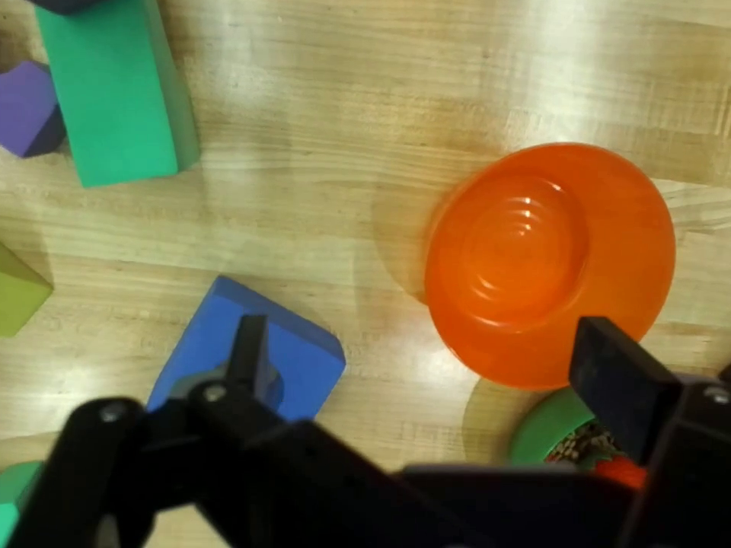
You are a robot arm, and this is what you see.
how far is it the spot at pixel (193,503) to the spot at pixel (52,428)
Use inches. About 9.3 inches.
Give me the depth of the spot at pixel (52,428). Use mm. Close to 302 millimetres.
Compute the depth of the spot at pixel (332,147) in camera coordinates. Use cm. Its depth is about 28.6 centimetres.
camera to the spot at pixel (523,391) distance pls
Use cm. Depth: 34.1 centimetres.
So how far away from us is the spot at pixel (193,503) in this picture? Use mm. It's roughly 115 millimetres from the lens.
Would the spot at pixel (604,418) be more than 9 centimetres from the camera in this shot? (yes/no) Yes.
